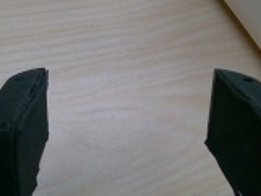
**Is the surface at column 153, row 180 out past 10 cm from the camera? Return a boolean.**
True

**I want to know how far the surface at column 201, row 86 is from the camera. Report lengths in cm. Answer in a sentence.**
The distance from the camera to the surface at column 201, row 86 is 20.1 cm.

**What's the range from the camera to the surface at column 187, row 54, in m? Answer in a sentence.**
The depth of the surface at column 187, row 54 is 0.212 m.

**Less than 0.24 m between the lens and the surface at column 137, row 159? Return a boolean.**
True

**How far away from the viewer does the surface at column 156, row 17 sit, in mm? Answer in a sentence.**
Relative to the camera, the surface at column 156, row 17 sits at a depth of 224 mm.

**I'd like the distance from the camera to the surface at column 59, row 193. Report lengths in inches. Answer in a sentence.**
The distance between the lens and the surface at column 59, row 193 is 6.0 in.

